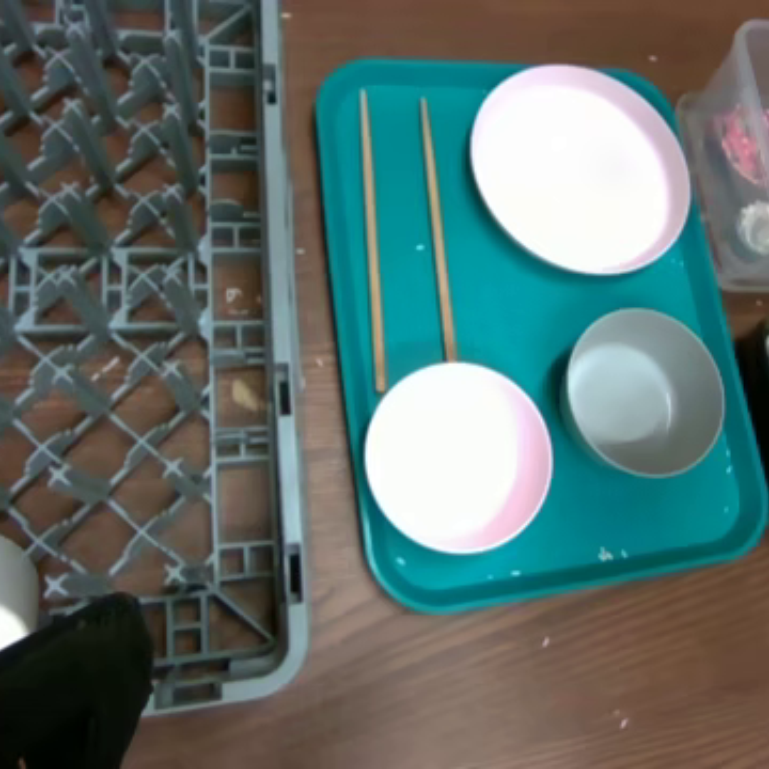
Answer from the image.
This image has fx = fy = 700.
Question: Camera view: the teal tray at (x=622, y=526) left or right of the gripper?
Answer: Pretty sure it's right.

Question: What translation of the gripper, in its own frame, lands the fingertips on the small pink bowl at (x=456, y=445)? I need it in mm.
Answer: You'd move 19 mm to the left, 169 mm down and 331 mm forward.

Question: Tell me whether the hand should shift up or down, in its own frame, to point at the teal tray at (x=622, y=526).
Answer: For pointing at the teal tray at (x=622, y=526), the required vertical shift in the end effector's frame is down.

